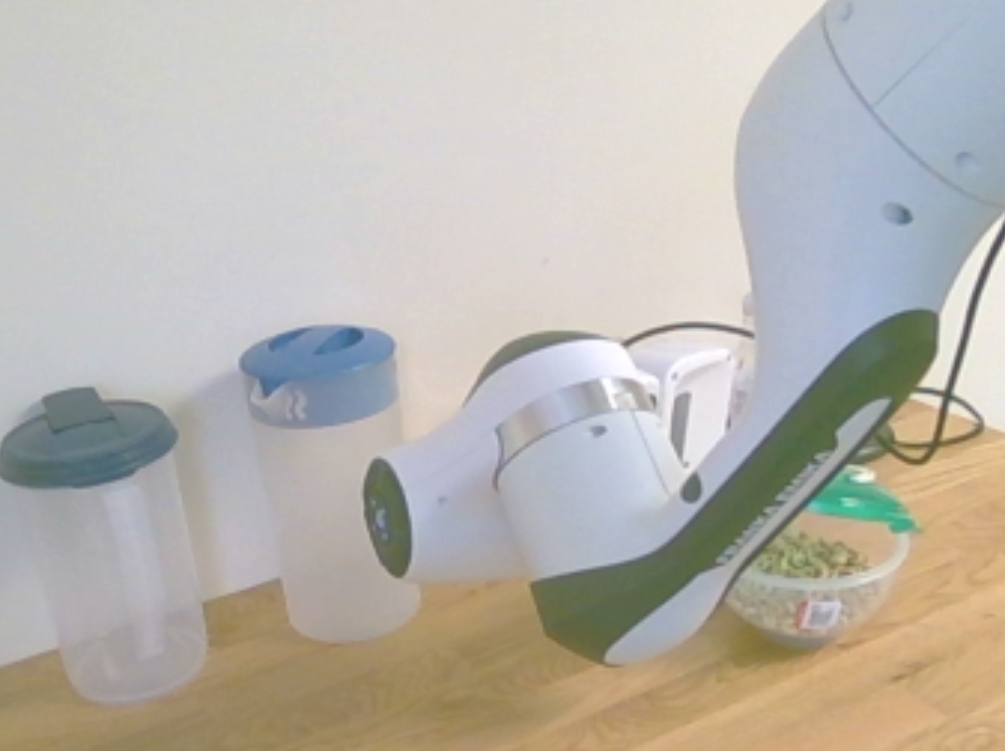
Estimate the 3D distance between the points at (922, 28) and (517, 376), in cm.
27.1
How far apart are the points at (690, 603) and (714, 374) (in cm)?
23.8
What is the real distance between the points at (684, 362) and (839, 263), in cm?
28.7
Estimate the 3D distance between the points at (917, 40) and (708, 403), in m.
0.381
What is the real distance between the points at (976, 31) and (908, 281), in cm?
9.8
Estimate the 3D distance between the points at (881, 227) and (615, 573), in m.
0.208
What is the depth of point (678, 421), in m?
0.768
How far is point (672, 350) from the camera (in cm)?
75.6
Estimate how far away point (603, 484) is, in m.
0.587
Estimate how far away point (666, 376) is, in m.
0.737
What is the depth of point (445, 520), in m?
0.640
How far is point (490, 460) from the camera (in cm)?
62.2
